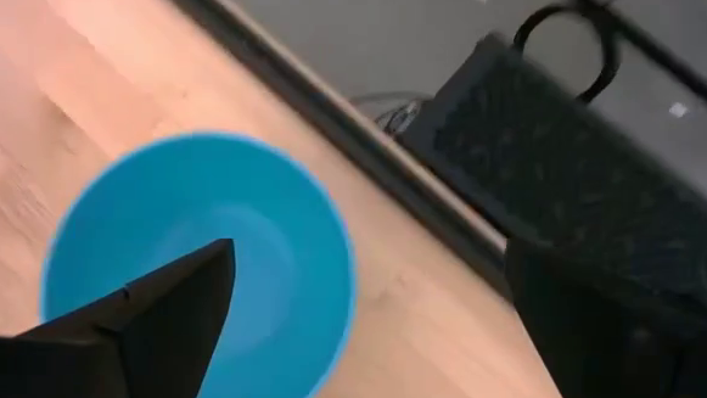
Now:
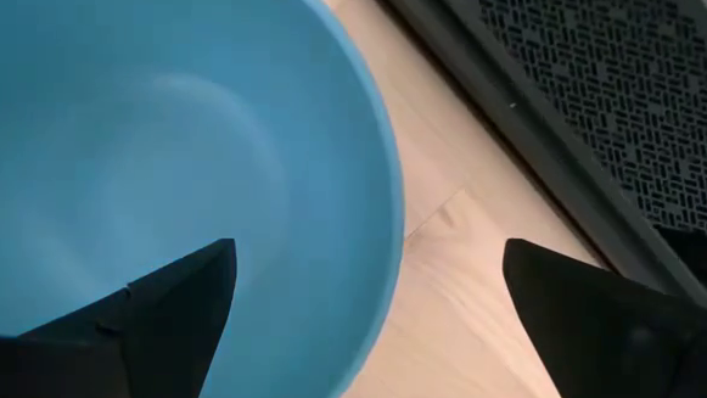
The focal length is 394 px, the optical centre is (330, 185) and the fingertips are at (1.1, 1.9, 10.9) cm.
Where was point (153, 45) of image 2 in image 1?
[217, 189]
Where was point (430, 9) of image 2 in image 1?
[377, 162]
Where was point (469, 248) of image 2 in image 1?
[418, 303]
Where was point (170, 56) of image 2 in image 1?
[226, 194]
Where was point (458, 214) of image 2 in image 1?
[408, 280]
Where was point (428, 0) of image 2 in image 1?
[376, 157]
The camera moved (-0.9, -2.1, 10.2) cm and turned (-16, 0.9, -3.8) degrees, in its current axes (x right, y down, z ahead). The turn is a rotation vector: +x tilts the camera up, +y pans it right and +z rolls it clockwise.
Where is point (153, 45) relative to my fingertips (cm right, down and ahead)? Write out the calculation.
In image 1: (217, 189)
Lens distortion: small
Without the rotation = (217, 189) rotated by (16, -0.9, 3.8) degrees = (209, 68)
Parallax in x = 209 - 153 = 56 px
Pixels from centre = 209 - 330 = -121 px
Depth = (focal length * move right - pixels from centre * move ahead) / parallax = (394 * (-0.9) - (-121) * 10.2) / 56 = (-354.6 - (-1234.2)) / 56 = 879.6 / 56 = 15.7 cm
Right of the camera = (x - centre x) * depth / focal length = (153 - 330) * 15.7 / 394 = -7.1 cm
Down from the camera = (y - centre y) * depth / focal length = (45 - 185) * 15.7 / 394 = -5.6 cm
Offset = (right, down, depth) - fingertips = (-7.1, -5.6, 15.7) - (1.1, 1.9, 10.9) = (-8.2, -7.5, 4.8) cm
Between the fingers? no
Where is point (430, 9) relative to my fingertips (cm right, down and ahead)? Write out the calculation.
In image 1: (377, 162)
Lens distortion: small
Without the rotation = (377, 162) rotated by (16, -0.9, 3.8) degrees = (378, 50)
Parallax in x = 378 - 430 = -52 px
Pixels from centre = 378 - 330 = 48 px
Depth = (focal length * move right - pixels from centre * move ahead) / parallax = (394 * (-0.9) - 48 * 10.2) / (-52) = (-354.6 - 489.6) / (-52) = -844.2 / (-52) = 16.2 cm
Right of the camera = (x - centre x) * depth / focal length = (430 - 330) * 16.2 / 394 = 4.1 cm
Down from the camera = (y - centre y) * depth / focal length = (9 - 185) * 16.2 / 394 = -7.2 cm
Offset = (right, down, depth) - fingertips = (4.1, -7.2, 16.2) - (1.1, 1.9, 10.9) = (3.0, -9.1, 5.3) cm
Between the fingers? no
